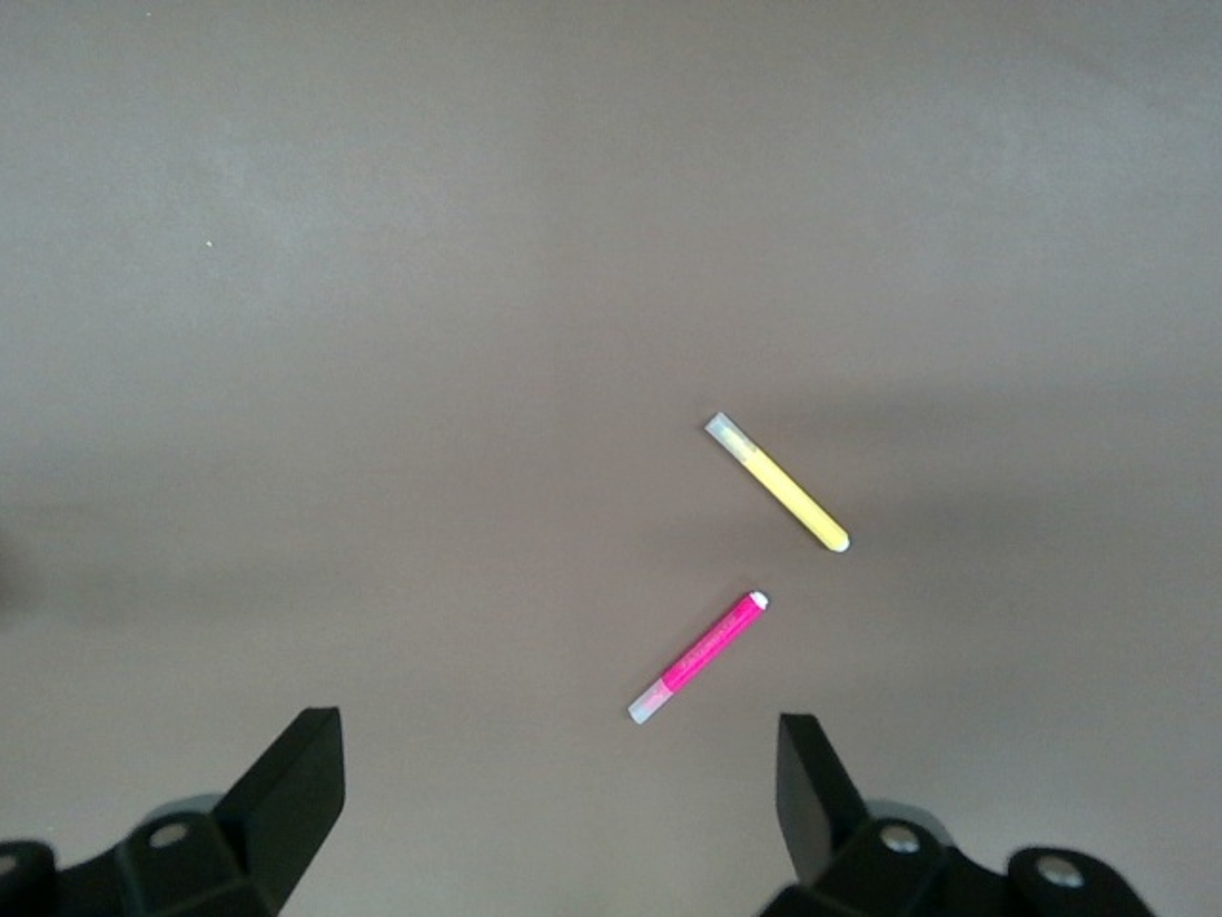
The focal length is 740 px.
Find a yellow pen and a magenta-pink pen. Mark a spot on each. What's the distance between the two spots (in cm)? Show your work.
Yellow pen: pixel (722, 430), depth ≈ 49.7 cm
Magenta-pink pen: pixel (753, 602), depth ≈ 53.1 cm
Difference across the image ≈ 12.5 cm
Depth difference = 53.1 − 49.7 = 3.4 cm
Distance = √(difference across the image² + depth difference²) = √(12.5² + 3.4²) = 13.0 cm
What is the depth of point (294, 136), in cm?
45.3
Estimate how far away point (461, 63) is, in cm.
44.5
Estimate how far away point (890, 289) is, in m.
0.484
